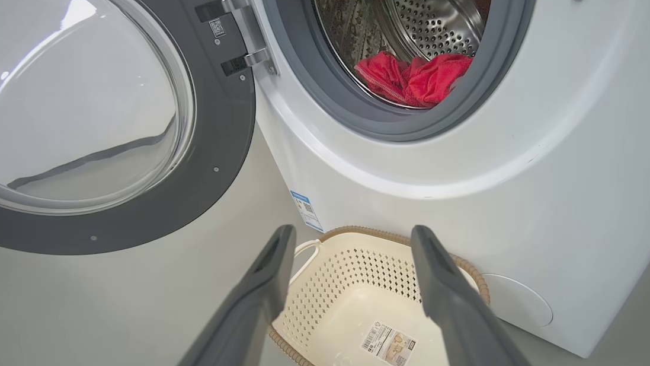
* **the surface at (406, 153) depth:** 373 mm
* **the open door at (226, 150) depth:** 473 mm
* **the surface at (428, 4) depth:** 567 mm
